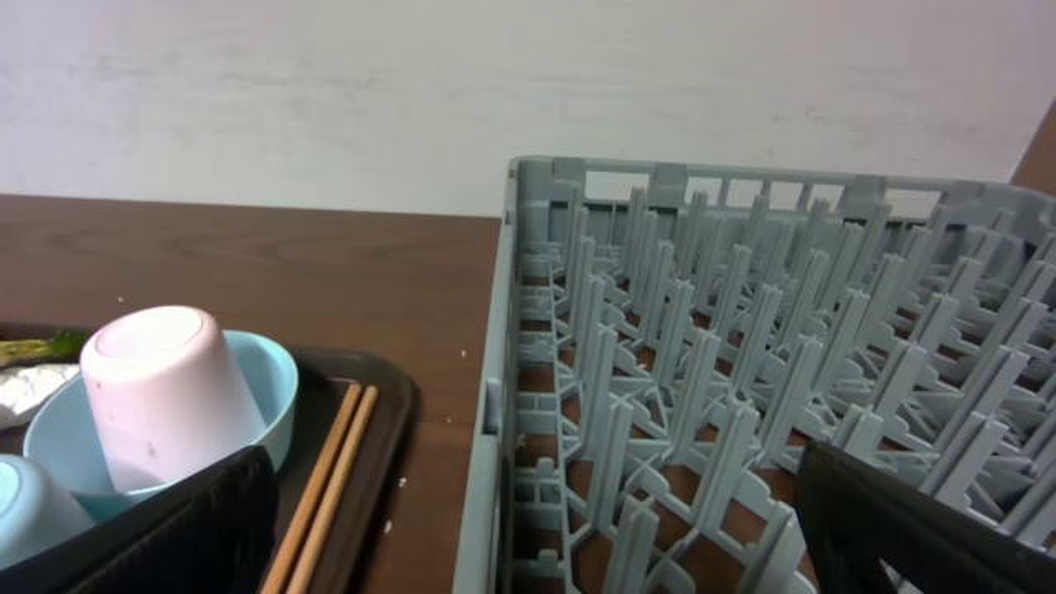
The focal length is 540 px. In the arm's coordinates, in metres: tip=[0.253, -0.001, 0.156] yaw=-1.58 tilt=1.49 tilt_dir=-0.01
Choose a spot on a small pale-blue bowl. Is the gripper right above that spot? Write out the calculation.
Small pale-blue bowl: at (63, 447)
Where the gripper would land: below the image
Offset right in the image ≈ -0.219 m
Offset up in the image ≈ 0.119 m
Image right, in the arm's axes = (cos(yaw), sin(yaw)) = (cos(-1.58), sin(-1.58)) = (-0.009, -1.000)
Image up, in the arm's axes = (-sin(yaw), cos(yaw)) = (1.000, -0.009)
Move = offset right · image right + offset up · image up = -0.219 · (-0.009, -1.000) + 0.119 · (1.000, -0.009) = (0.121, 0.218) m
Target = tip + move = (0.253, -0.001) + (0.121, 0.218) = (0.374, 0.217) m
Distance to move = √(0.121² + 0.218²) = 0.249 m
Lined up (within 0.02 m)? 0.249 ≥ 0.02, so no
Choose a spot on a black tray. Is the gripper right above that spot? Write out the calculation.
Black tray: at (332, 368)
Where the gripper would land: below the image
Offset right in the image ≈ -0.128 m
Offset up in the image ≈ 0.229 m
Image right, in the arm's axes = (cos(yaw), sin(yaw)) = (cos(-1.58), sin(-1.58)) = (-0.009, -1.000)
Image up, in the arm's axes = (-sin(yaw), cos(yaw)) = (1.000, -0.009)
Move = offset right · image right + offset up · image up = -0.128 · (-0.009, -1.000) + 0.229 · (1.000, -0.009) = (0.230, 0.126) m
Target = tip + move = (0.253, -0.001) + (0.230, 0.126) = (0.483, 0.125) m
Distance to move = √(0.230² + 0.126²) = 0.262 m
Lined up (within 0.02 m)? 0.262 ≥ 0.02, so no
